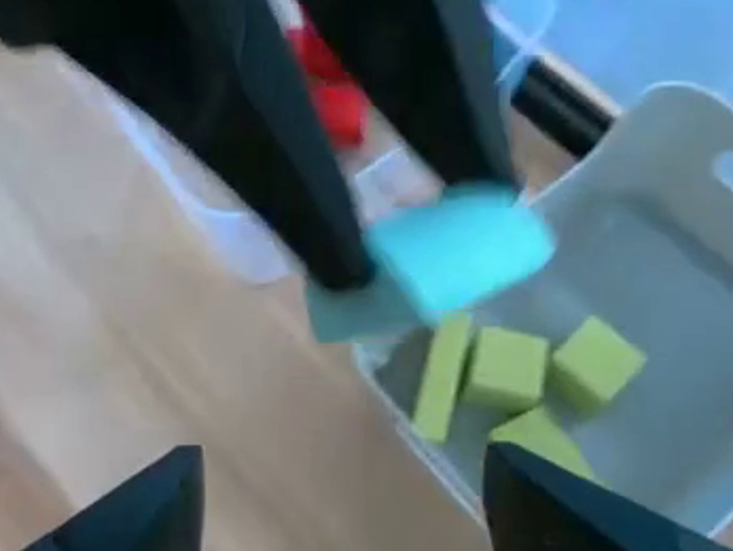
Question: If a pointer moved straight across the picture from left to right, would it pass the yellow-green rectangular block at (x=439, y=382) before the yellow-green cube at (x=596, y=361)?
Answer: Yes

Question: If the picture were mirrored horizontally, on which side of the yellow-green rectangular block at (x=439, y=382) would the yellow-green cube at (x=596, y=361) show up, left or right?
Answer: Left

